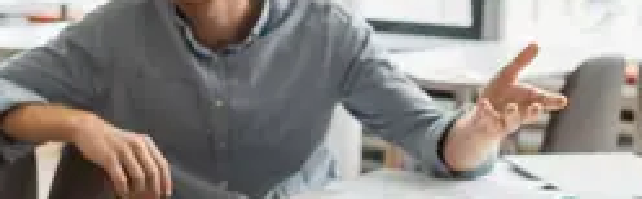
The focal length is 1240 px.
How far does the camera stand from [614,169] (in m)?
1.94

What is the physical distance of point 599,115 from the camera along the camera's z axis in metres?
3.04

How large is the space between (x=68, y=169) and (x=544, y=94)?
83 centimetres

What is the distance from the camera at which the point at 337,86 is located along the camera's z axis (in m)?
2.09

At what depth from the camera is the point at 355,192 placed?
1754 millimetres

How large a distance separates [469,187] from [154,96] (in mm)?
559

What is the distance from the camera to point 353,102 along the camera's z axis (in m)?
2.10

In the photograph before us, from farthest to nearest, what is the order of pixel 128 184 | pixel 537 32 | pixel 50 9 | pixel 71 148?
pixel 50 9
pixel 537 32
pixel 71 148
pixel 128 184

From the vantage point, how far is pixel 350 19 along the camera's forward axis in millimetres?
2116

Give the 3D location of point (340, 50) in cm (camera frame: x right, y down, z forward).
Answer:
(3, -8, 209)

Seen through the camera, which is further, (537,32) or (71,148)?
(537,32)

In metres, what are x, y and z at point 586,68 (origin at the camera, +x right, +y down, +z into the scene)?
(0.64, -0.08, 3.02)

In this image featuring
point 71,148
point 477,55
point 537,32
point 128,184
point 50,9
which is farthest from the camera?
point 50,9

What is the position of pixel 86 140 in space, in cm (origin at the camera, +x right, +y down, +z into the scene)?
(-32, 6, 170)

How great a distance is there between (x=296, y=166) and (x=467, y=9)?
3.27 metres

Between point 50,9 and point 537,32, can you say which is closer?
point 537,32

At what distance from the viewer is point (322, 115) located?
2079 mm

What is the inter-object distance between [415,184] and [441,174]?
6 centimetres

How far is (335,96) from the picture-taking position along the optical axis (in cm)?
209

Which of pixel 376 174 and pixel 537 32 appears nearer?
pixel 376 174

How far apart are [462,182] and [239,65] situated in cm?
43

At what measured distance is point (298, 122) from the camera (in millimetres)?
2058

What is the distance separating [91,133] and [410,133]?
0.54 meters
